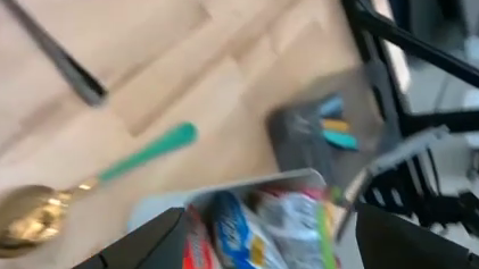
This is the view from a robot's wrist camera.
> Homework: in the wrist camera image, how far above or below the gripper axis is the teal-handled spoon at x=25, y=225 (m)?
0.065 meters down
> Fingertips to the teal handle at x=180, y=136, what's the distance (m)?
0.257 meters
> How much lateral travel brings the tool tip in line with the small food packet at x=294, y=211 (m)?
0.040 meters right
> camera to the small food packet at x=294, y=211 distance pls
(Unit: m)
0.344 meters
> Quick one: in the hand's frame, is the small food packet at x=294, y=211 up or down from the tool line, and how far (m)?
0.110 meters down
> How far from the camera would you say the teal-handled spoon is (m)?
0.232 meters
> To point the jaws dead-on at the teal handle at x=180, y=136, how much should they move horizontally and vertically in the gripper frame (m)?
0.068 meters left, 0.048 meters down
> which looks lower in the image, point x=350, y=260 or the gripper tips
point x=350, y=260
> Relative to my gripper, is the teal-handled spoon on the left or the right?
left
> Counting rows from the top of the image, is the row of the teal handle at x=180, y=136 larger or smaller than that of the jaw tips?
smaller
